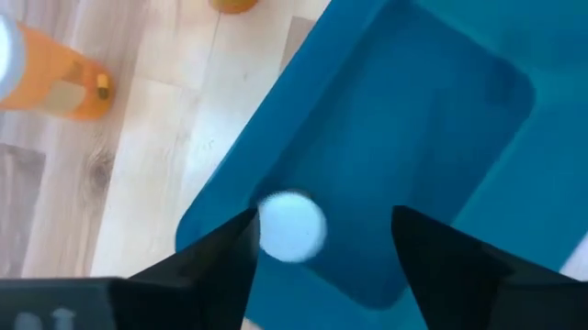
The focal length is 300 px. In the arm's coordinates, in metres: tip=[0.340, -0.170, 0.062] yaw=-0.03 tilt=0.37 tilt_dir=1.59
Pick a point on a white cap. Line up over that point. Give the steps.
White cap: pixel (291, 225)
Going straight down, the gripper lands at: (322, 217)
Error right in the image ≈ -0.012 m
Error up in the image ≈ -0.003 m
Image right, in the arm's axes = (cos(yaw), sin(yaw)) = (cos(-0.03), sin(-0.03)) = (1.000, -0.030)
Image up, in the arm's axes = (-sin(yaw), cos(yaw)) = (0.030, 1.000)
Move = error right × image right + error up × image up = -0.012 × (1.000, -0.030) + (-0.003) × (0.030, 1.000) = (-0.012, -0.003) m
New position = tip + move = (0.340, -0.170) + (-0.012, -0.003) = (0.328, -0.173) m
Length of the move = √((-0.012)² + (-0.003)²) = 0.012 m
Lined up already (within 0.02 m)? 0.012 < 0.02, so yes
